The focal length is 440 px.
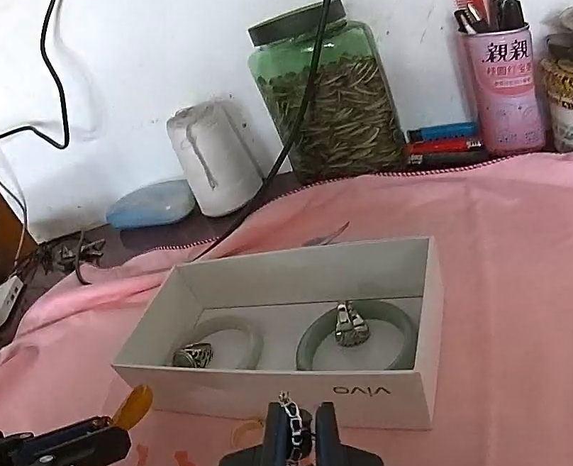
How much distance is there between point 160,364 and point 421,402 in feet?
0.595

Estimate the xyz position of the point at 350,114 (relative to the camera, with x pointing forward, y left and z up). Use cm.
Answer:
(35.2, -5.2, 10.0)

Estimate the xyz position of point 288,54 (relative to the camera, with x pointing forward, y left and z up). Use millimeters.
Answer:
(346, -1, 151)

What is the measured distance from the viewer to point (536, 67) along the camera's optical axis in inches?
12.50

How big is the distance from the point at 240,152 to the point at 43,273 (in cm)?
37.0

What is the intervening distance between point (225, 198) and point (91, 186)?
0.868 feet

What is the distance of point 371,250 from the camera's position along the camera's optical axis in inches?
9.87

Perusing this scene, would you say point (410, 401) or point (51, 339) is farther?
point (51, 339)

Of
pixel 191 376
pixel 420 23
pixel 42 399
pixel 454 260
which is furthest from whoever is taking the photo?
pixel 420 23

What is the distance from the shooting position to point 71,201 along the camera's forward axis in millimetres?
626

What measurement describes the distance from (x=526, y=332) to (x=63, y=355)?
38.6 centimetres

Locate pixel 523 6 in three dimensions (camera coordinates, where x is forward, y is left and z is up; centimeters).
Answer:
(32.0, -21.0, 21.9)

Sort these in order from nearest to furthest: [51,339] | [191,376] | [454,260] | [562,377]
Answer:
1. [562,377]
2. [191,376]
3. [454,260]
4. [51,339]

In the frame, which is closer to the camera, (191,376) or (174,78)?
(191,376)

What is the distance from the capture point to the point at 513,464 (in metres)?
0.152

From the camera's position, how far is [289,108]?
1.226 ft

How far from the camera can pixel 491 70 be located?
31.5cm

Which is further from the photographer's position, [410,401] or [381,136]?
[381,136]

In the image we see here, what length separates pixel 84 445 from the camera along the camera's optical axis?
0.175 meters

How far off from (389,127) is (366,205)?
0.073 m

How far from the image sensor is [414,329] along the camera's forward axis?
0.752 ft

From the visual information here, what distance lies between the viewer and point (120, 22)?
43.3 centimetres

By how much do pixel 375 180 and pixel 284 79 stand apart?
11.7cm
